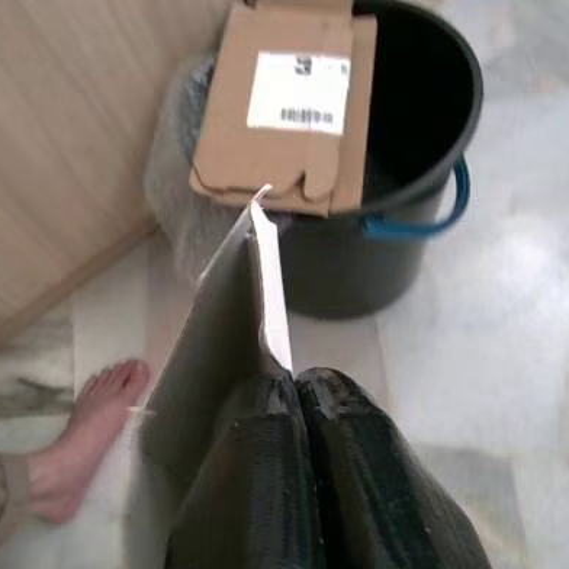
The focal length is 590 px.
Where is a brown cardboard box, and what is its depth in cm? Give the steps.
Location: (286, 112)
Endpoints: (211, 93), (368, 112)
Apparent size = √((368 − 211)² + (112 − 93)²) = 158 px
Physical size ≈ 15.9 cm
Distance = focal length × physical size / apparent size = 590 × 15.9 / 158 = 59.4 cm
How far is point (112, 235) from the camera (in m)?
0.828
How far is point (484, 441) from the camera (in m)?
0.711
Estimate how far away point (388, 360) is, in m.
0.776
